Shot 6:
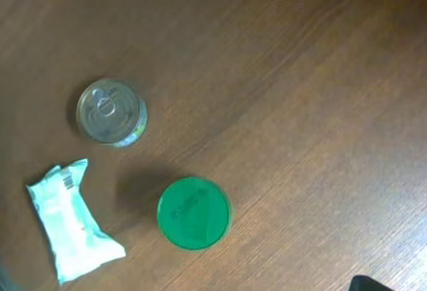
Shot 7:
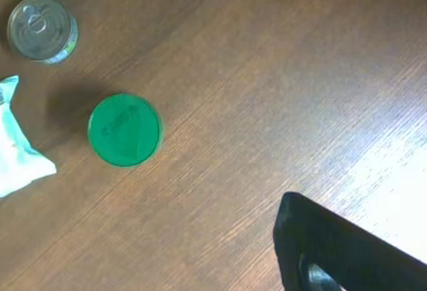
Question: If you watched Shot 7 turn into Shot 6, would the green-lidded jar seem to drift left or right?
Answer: right

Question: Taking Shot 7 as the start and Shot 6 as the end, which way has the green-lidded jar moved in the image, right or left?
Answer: right

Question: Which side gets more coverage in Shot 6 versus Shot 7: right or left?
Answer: left

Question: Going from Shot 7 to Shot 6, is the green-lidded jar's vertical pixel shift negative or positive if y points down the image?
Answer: positive

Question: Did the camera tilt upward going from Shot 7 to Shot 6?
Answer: yes

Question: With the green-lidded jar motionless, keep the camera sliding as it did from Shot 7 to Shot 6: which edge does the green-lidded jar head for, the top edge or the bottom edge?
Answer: the bottom edge

